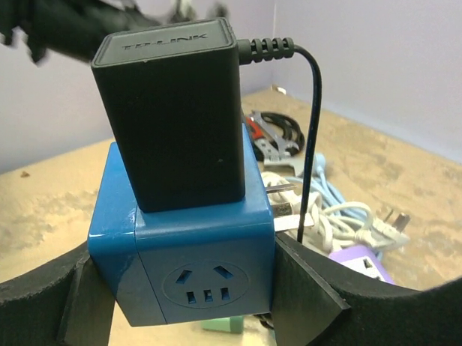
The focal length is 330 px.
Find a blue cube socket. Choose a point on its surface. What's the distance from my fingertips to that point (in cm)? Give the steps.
Where the fingertips would meet: at (192, 228), depth ≈ 14.8 cm
Blue cube socket: at (184, 260), depth ≈ 10.2 cm
Forward = object depth - fingertip depth = 10.2 - 14.8 = -4.6 cm
Right of the fingertips ≈ -0.2 cm
Down from the fingertips ≈ 0.2 cm
Total distance = sqrt(forward^2 + right^2 + down^2) = sqrt((-4.6)^2 + (-0.2)^2 + 0.2^2) = 4.6 cm
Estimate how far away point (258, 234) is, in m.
0.097
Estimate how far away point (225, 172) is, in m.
0.093
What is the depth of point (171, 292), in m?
0.111
